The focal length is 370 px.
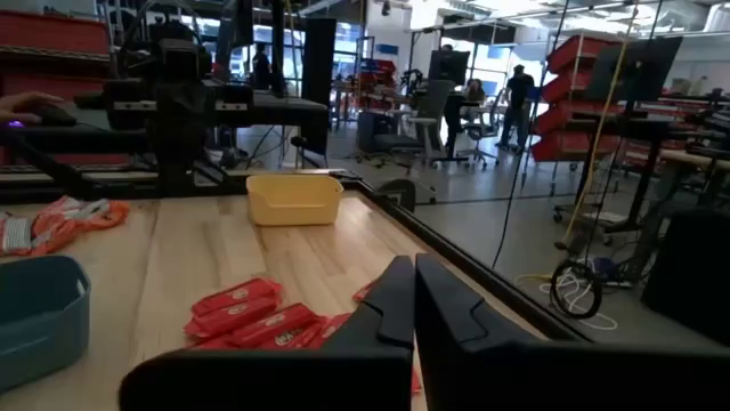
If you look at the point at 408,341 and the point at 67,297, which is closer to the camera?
the point at 408,341

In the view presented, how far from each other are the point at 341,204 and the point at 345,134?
3829 millimetres

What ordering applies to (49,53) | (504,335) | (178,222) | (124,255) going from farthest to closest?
(49,53)
(178,222)
(124,255)
(504,335)

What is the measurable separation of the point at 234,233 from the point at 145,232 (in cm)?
12.3

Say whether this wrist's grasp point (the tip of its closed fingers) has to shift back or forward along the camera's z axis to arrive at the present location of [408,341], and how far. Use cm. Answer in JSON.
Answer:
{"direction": "back", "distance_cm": 4.7}

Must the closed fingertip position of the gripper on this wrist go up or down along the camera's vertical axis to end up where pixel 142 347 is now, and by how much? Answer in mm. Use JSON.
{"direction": "down", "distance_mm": 102}

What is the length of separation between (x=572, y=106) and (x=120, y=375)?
10.864ft

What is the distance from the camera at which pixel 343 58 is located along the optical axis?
14.440 feet

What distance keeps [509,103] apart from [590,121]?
161.5cm

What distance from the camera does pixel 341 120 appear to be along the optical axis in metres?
4.457

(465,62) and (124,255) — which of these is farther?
(465,62)

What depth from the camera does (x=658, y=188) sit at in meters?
2.724

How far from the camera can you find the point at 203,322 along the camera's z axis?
32.8cm

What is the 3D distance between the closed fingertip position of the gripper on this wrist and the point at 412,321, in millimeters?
41

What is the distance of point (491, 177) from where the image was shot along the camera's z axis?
431.2cm

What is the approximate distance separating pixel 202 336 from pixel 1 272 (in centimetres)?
18.1

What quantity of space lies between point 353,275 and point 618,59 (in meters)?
2.543

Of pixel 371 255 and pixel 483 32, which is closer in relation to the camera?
pixel 371 255

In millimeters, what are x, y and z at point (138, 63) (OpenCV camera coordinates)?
(-327, -205, 526)

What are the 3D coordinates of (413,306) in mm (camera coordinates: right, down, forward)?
(9, 20, 76)

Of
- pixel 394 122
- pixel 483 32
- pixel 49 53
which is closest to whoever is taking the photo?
pixel 49 53

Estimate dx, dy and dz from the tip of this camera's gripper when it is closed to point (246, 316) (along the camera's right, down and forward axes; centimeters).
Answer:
(-12.3, 8.4, 23.8)

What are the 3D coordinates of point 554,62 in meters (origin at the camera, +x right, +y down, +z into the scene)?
(1.506, -1.165, 2.965)

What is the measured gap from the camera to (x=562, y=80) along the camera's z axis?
9.603ft

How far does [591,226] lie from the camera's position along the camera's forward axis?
265.1 centimetres

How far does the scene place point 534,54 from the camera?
4.345 meters

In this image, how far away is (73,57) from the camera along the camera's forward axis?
146.9cm
